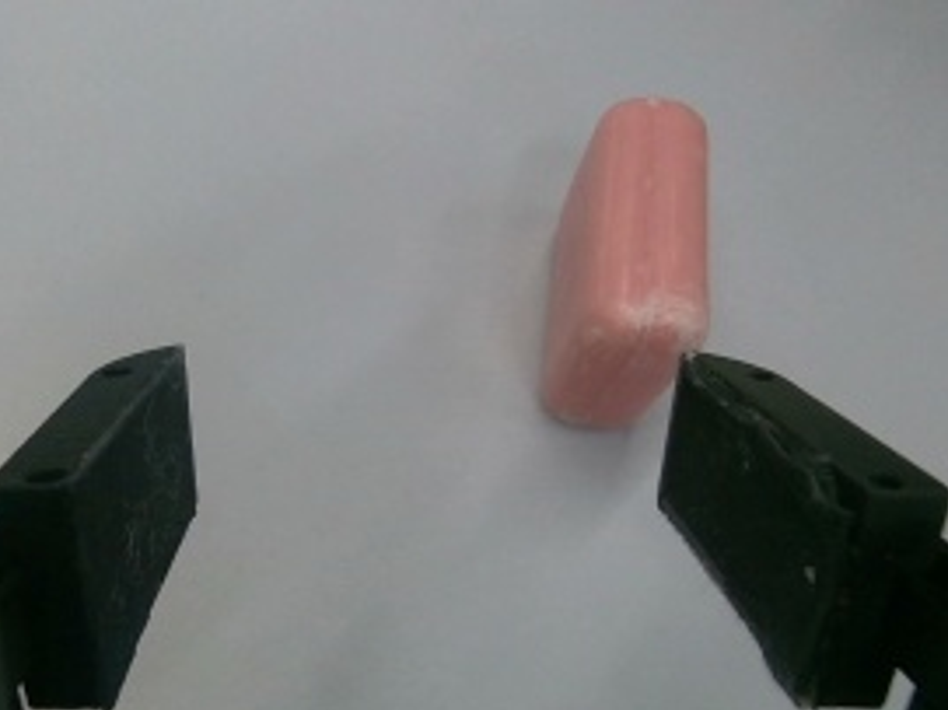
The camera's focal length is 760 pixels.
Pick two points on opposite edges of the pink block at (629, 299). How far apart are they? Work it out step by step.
Physical size ≈ 8.5 cm
Opposite edges: (618, 424), (649, 101)
Size in pixels = √((649 - 618)² + (424 - 101)²) = 324 px
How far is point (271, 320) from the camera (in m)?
0.226
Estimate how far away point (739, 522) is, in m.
0.089
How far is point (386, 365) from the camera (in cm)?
22.1
